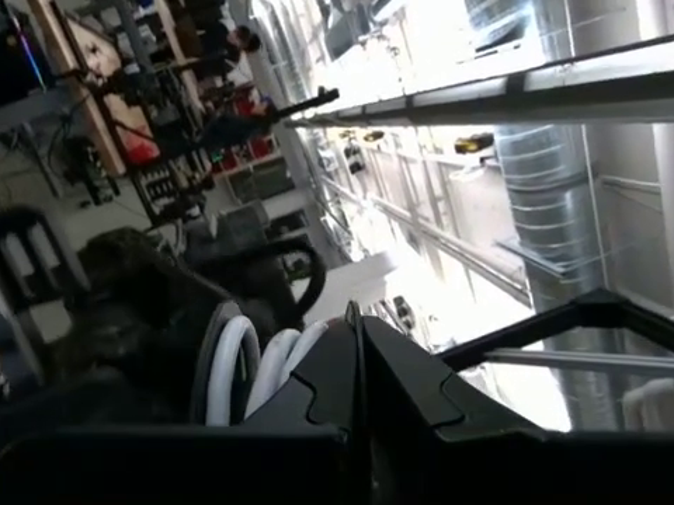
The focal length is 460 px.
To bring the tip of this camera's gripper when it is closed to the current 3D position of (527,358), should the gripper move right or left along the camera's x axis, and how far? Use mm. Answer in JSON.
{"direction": "right", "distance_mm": 293}

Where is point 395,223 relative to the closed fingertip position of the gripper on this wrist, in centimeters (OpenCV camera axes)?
(67.7, -36.2, 535.9)

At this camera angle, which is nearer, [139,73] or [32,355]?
[32,355]

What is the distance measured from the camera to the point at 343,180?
5411 millimetres

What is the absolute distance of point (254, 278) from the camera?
242 millimetres

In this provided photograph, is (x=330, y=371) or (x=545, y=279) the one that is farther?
(x=545, y=279)

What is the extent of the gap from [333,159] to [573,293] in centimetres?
328.0

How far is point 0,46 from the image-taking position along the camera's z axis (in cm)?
194.4

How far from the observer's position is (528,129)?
2523 mm

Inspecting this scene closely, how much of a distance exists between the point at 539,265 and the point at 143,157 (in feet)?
7.612

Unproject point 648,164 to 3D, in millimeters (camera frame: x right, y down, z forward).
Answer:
(1513, -428, 2298)

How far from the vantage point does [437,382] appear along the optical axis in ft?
0.233

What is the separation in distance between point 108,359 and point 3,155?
3.125 m

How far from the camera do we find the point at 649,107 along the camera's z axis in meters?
1.214

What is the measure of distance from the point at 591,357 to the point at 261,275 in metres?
0.609

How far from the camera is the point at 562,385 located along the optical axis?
3.154 metres

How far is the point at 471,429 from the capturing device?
5.7cm

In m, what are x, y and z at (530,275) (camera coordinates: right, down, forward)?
(1.219, 0.148, 2.955)

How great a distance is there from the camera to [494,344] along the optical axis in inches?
30.06

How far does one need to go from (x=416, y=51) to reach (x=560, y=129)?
5.600ft

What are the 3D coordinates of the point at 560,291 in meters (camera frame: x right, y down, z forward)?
(1.316, 0.228, 2.754)

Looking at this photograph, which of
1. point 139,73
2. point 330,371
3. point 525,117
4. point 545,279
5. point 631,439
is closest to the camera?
point 631,439

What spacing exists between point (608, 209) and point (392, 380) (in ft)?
9.873

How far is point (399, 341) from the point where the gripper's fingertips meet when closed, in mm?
24

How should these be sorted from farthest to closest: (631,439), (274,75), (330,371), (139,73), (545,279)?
(274,75) > (545,279) > (139,73) > (330,371) > (631,439)

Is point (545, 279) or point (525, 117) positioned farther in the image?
point (545, 279)

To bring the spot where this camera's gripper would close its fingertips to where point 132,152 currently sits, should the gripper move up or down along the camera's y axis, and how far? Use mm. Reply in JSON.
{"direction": "up", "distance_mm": 504}
